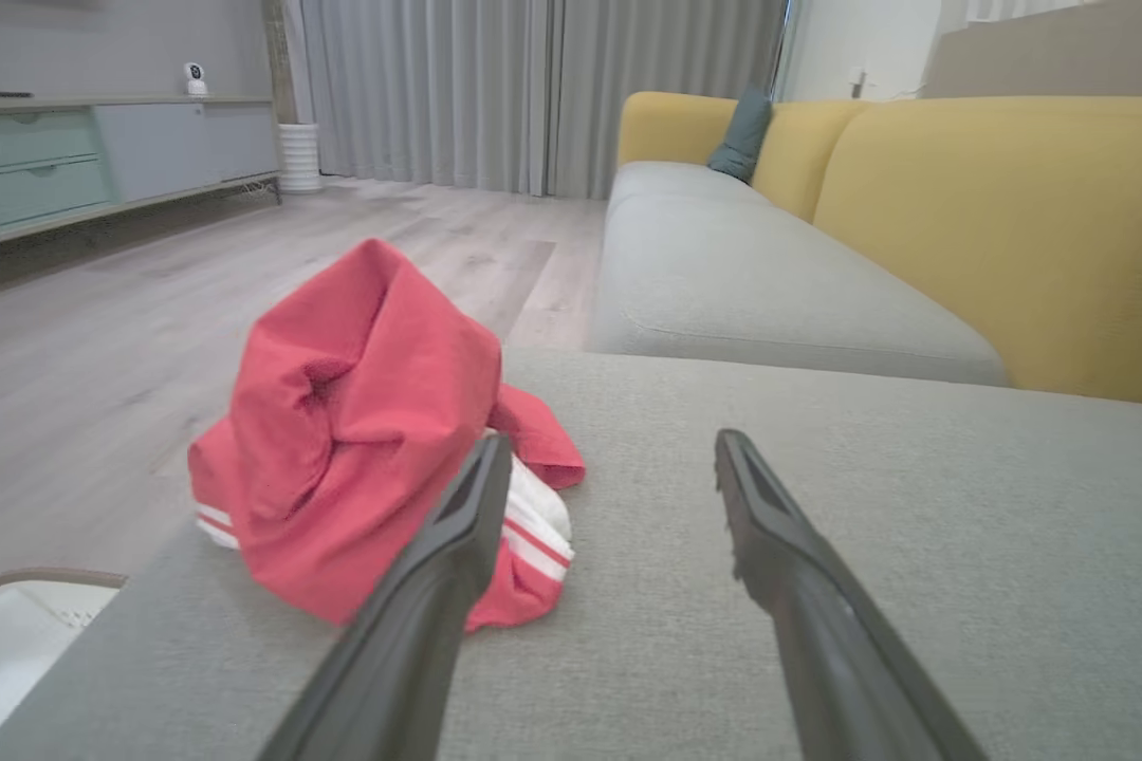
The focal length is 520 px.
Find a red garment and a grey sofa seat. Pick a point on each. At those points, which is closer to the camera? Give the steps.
Red garment: pixel (368, 400), depth ≈ 24.2 cm
Grey sofa seat: pixel (1054, 526), depth ≈ 29.9 cm
Compare the depths: 24.2 < 29.9
Closer to the camera: red garment
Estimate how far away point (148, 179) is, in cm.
184.1
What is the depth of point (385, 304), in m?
0.253
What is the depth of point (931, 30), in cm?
157.2
